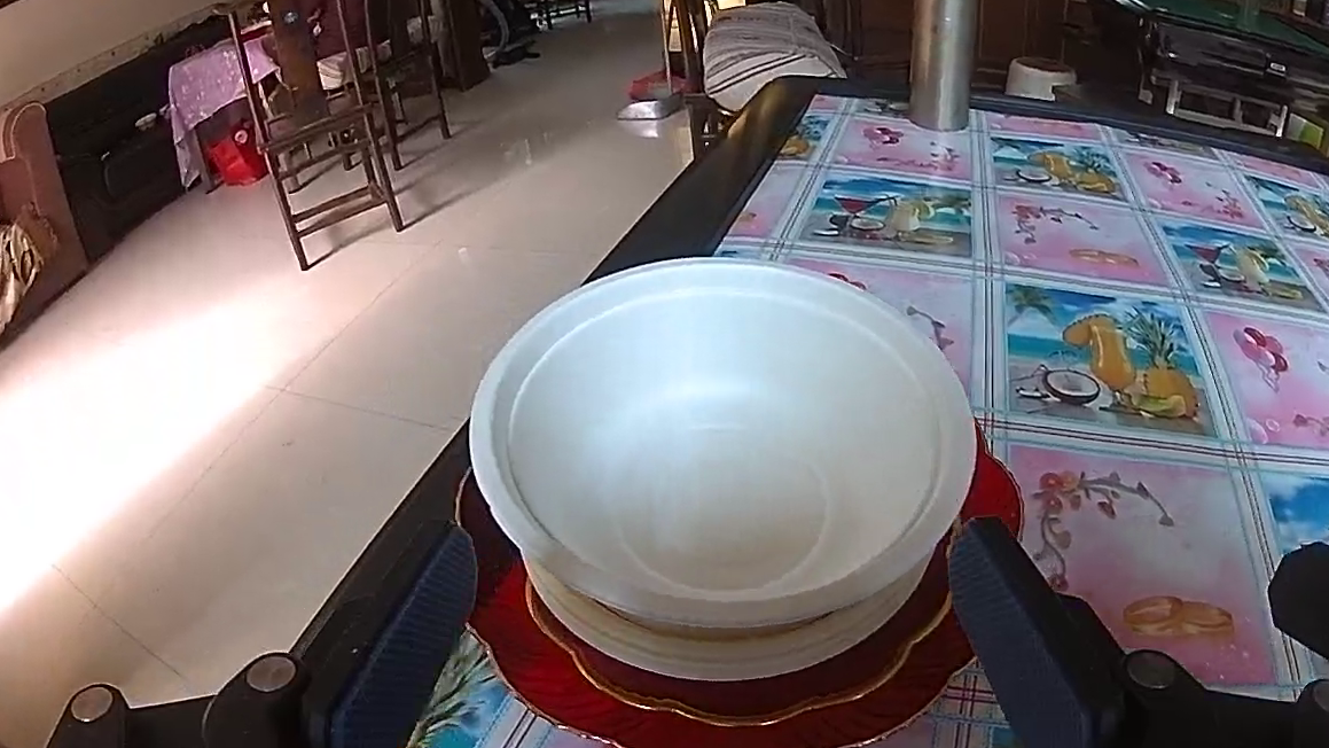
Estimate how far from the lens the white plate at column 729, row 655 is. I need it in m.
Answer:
0.181 m.
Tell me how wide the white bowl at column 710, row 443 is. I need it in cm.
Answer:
14.9 cm.
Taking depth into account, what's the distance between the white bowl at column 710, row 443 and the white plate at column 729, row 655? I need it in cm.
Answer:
9.7 cm.
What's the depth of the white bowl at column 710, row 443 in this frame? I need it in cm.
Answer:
26.6 cm.
